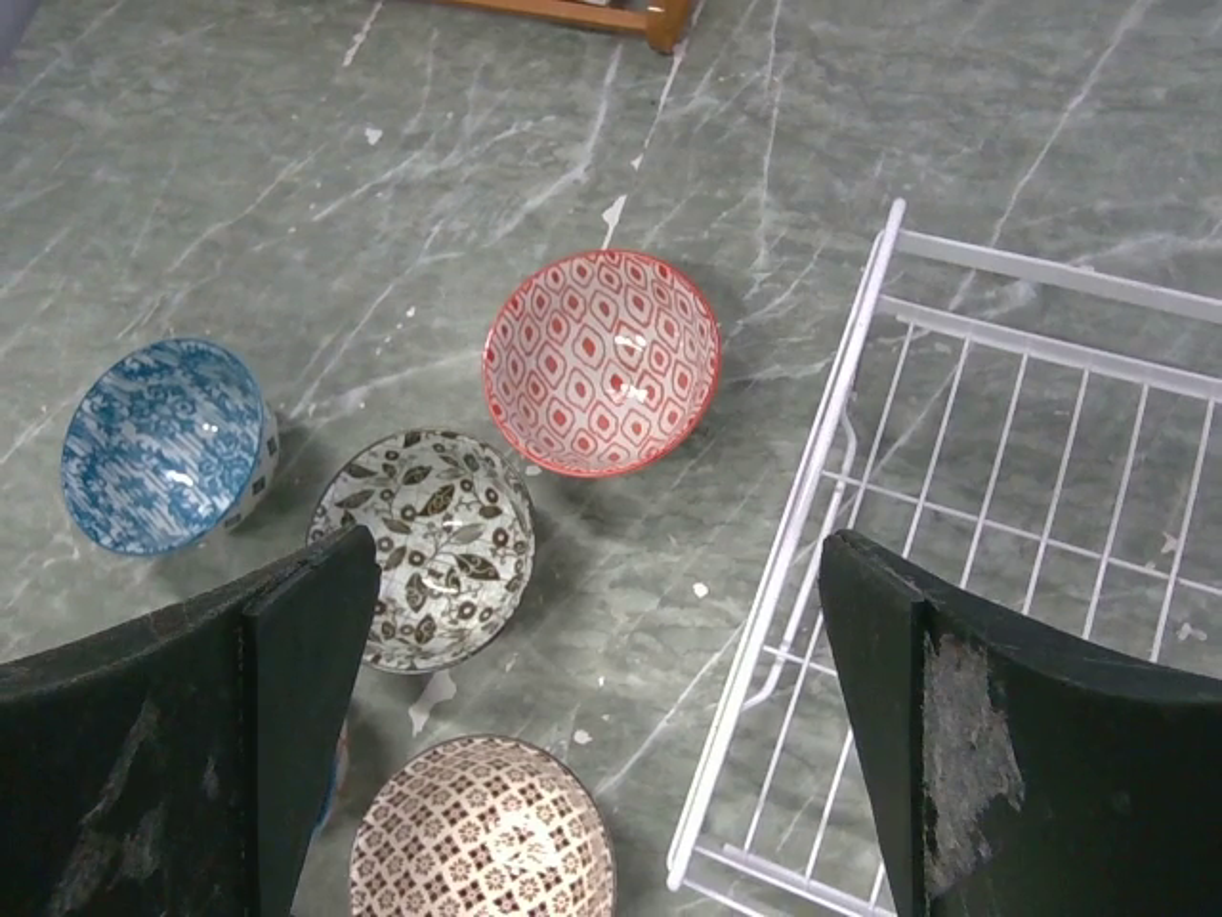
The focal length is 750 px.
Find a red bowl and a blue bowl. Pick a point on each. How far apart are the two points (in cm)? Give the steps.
Red bowl: at (604, 344), depth: about 41.5 cm
Blue bowl: at (172, 447), depth: about 43.8 cm
Gap in the image plane: about 26.1 cm
Depth gap = 43.8 - 41.5 = 2.3 cm
Straight-line distance = sqrt(gap in the image plane^2 + depth gap^2) = sqrt(26.1^2 + 2.3^2) = 26.2 cm
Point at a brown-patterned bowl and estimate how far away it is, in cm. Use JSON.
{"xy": [485, 830], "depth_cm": 36.2}
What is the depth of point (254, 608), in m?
0.101
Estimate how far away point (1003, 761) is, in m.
0.078
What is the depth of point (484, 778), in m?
0.360
